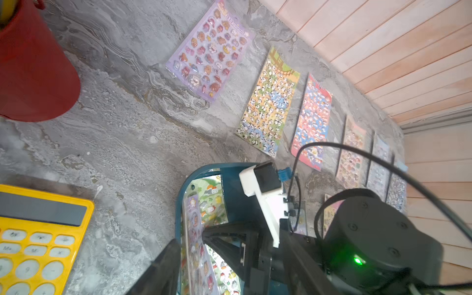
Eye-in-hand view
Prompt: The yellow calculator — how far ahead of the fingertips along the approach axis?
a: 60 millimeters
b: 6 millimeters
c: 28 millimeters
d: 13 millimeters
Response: a

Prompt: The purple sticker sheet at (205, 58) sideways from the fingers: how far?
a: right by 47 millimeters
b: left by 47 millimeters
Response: b

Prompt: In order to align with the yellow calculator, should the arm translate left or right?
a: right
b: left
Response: b

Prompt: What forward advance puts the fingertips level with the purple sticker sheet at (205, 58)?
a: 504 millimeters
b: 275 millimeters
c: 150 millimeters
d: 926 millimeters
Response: b

